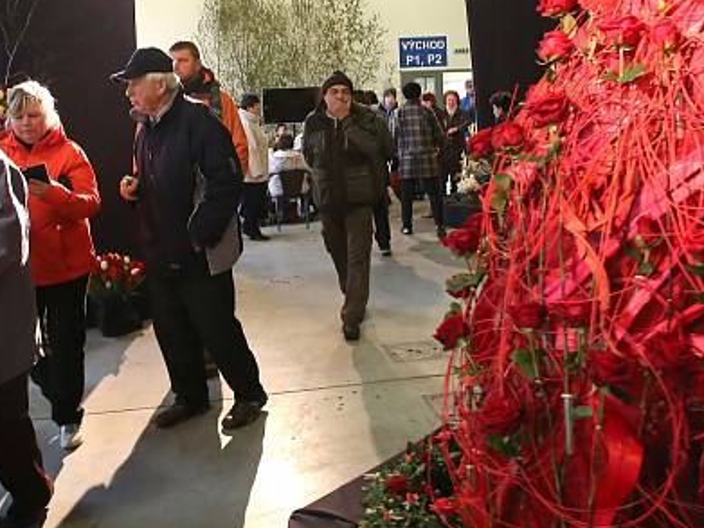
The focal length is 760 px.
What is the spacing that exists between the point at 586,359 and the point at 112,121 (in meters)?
4.14

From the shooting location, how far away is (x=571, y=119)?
5.11ft

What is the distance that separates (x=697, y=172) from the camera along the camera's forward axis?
1.30 meters

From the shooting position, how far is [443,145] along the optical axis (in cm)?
777

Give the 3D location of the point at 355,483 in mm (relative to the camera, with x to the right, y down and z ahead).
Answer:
(7, 640, 2283)

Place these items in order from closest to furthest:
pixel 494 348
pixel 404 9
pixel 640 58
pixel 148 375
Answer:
pixel 640 58
pixel 494 348
pixel 148 375
pixel 404 9

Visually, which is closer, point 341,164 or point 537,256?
point 537,256

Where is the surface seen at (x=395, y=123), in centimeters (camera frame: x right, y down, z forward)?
(43, -145, 781)

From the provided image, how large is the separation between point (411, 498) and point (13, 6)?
156 inches

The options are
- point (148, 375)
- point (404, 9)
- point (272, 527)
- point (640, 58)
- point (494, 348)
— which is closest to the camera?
point (640, 58)

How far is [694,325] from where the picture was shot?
1.29m

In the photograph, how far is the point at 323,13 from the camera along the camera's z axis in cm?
1215

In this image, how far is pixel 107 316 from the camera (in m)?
4.76

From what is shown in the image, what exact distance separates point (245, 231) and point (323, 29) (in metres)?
5.04

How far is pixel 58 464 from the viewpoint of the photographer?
3052mm

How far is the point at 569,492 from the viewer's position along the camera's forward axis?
1436 millimetres

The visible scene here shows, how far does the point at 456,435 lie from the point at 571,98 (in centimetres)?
77

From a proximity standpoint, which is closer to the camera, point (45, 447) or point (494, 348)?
point (494, 348)

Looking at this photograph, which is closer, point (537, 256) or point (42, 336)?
point (537, 256)

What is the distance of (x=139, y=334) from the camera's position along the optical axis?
482 centimetres

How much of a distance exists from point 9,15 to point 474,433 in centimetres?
409

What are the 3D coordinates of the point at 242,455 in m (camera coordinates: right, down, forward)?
(-0.44, 0.75, 3.07)

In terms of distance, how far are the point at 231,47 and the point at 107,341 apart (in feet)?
26.3
